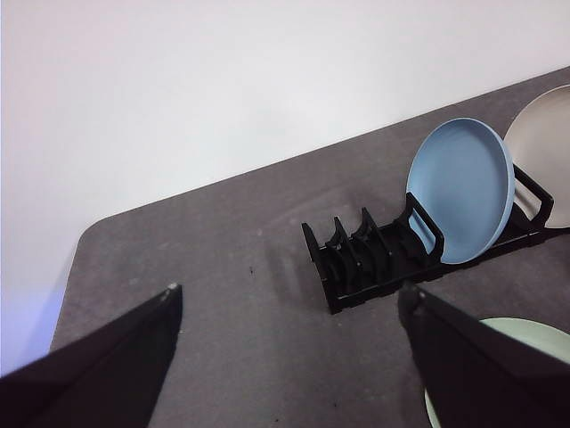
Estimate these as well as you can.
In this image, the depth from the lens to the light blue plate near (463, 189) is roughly 58.1 cm.
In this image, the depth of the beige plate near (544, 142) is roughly 61.1 cm.
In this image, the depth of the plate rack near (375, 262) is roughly 61.4 cm.
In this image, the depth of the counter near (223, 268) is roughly 70.3 cm.
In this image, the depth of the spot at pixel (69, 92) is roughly 72.8 cm.
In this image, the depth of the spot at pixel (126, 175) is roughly 85.0 cm.
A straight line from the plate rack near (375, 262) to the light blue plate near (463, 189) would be 16.4 cm long.
